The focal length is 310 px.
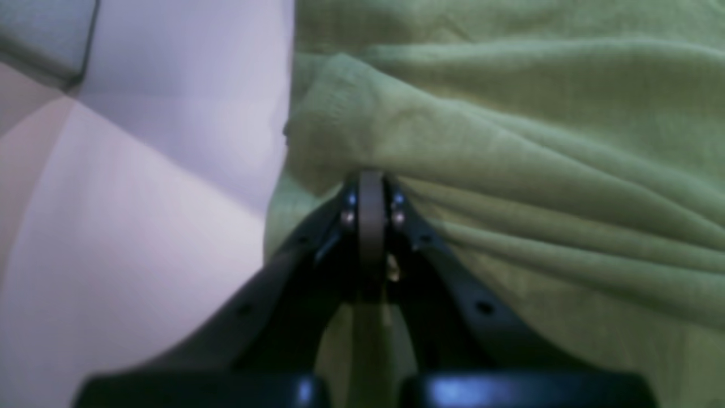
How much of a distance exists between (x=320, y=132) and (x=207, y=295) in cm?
8.4

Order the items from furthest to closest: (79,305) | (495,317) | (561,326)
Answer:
(79,305) > (561,326) > (495,317)

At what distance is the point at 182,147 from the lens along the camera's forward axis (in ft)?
0.476

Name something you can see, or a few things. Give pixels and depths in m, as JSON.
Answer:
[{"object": "t-shirt", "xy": [510, 141], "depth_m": 0.109}]

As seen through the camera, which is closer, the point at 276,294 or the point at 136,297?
the point at 276,294

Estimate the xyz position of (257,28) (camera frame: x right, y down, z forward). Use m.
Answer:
(-0.050, -0.082, 0.140)

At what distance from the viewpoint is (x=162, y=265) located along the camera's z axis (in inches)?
5.49

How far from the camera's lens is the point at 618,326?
102 millimetres

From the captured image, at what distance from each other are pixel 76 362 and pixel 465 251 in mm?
191

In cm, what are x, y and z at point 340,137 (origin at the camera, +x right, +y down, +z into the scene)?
(-1.1, -2.6, 11.8)

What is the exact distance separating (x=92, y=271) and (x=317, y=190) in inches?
5.00

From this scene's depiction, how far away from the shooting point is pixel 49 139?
17.6 cm

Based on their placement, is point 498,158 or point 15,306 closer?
point 498,158

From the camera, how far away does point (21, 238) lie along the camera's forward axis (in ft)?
0.566

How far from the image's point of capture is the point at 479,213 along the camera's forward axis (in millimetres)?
113

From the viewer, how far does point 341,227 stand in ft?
0.302

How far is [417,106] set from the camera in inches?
4.61

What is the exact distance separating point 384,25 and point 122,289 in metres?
0.168
